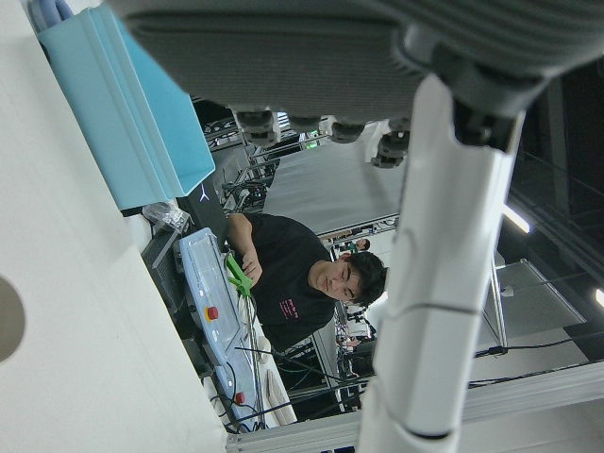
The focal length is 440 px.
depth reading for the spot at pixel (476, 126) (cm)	7.5
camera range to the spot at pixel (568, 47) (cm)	6.2
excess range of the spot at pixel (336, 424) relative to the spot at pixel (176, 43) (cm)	81.5
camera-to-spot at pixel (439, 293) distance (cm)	8.2
